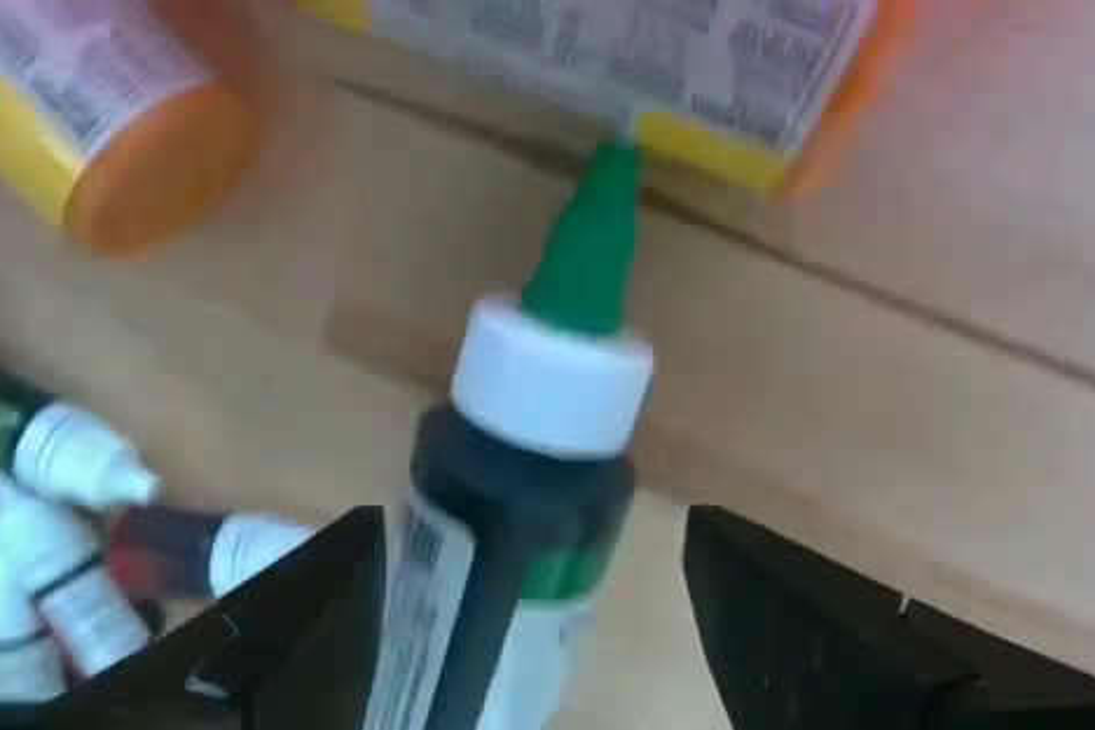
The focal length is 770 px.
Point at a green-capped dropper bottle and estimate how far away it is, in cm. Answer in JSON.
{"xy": [522, 476], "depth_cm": 10.4}
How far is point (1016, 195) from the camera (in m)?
0.10
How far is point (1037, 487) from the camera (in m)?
0.12
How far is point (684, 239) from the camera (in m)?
0.12
